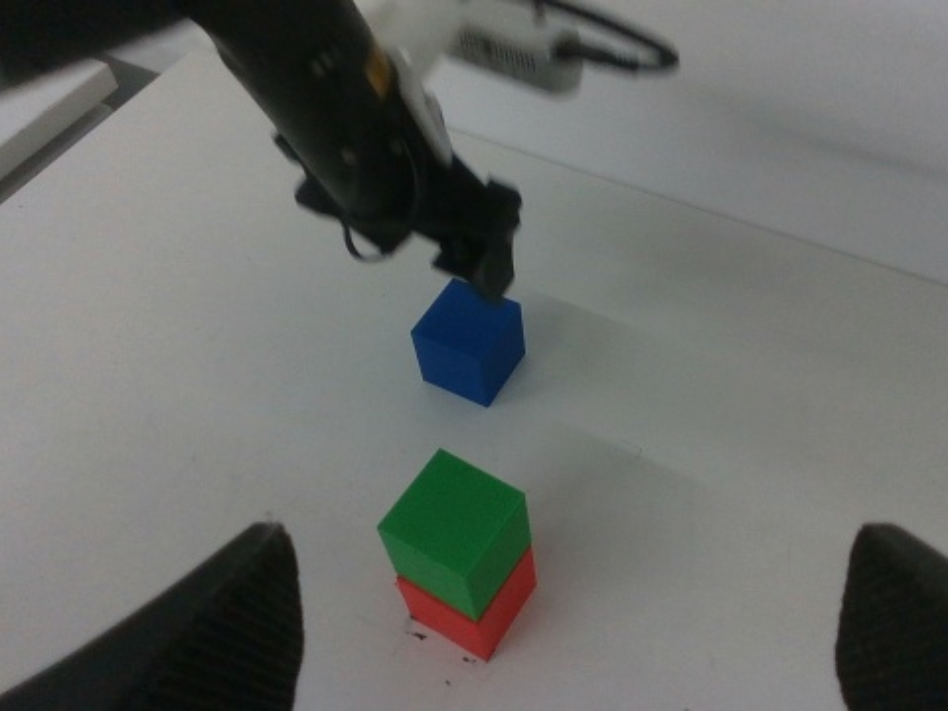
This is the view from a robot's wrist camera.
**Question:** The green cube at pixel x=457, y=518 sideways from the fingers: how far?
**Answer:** left 1.5 inches

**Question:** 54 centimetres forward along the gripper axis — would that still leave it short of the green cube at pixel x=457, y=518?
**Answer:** no

